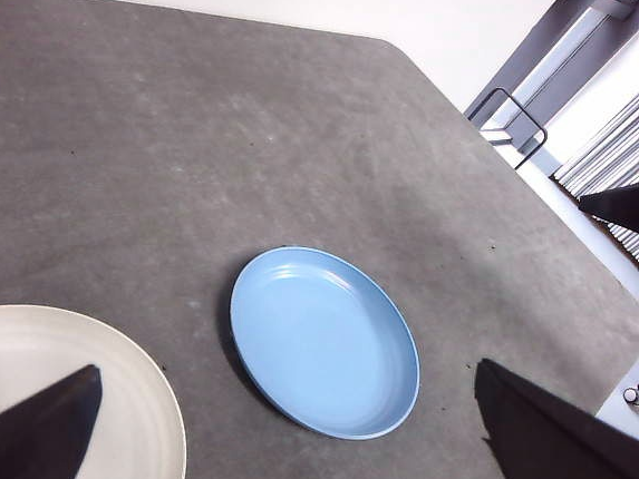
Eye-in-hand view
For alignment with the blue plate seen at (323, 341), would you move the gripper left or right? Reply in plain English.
To grasp the blue plate seen at (323, 341), the jaws have to slide right.
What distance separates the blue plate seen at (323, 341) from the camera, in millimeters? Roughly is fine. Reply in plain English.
The estimated depth of the blue plate seen at (323, 341) from the camera is 486 mm.
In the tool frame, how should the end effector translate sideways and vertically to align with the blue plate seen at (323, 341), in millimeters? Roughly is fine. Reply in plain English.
To center the blue plate seen at (323, 341) on the tool axis, the gripper moves 31 mm right and 178 mm down.
